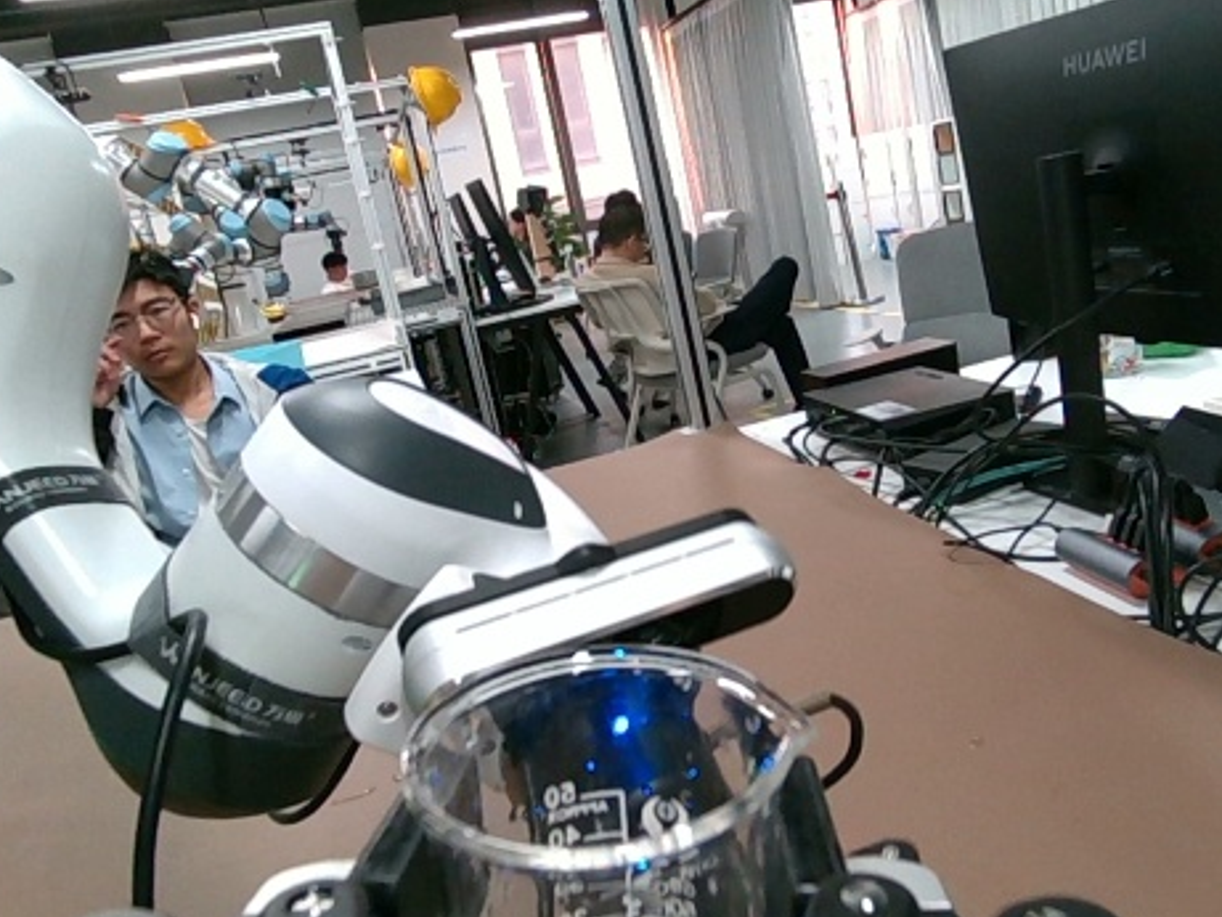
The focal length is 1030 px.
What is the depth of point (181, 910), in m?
0.607
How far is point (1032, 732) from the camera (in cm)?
61.8
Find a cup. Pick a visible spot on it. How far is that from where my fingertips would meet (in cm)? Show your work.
Where the fingertips would meet: at (619, 801), depth ≈ 16.4 cm
Cup: at (589, 793), depth ≈ 15.6 cm
Forward = object depth - fingertip depth = 15.6 - 16.4 = -0.8 cm
Right of the fingertips ≈ -0.4 cm
Down from the fingertips ≈ -0.4 cm
Straight-line distance = √(forward² + right² + down²) = √((-0.8)² + (-0.4)² + (-0.4)²) = 1.0 cm
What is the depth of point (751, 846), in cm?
12.9
